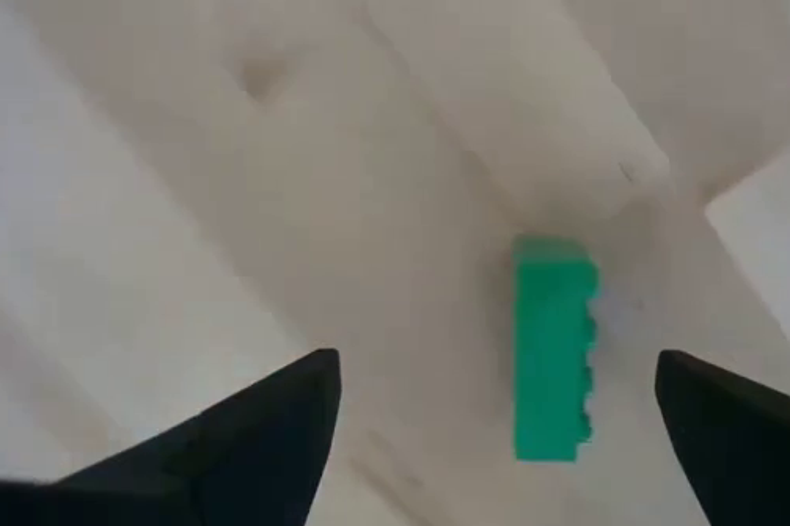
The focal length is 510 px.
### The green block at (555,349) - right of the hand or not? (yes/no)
Yes.

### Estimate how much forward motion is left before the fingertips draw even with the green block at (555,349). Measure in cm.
3.4 cm.

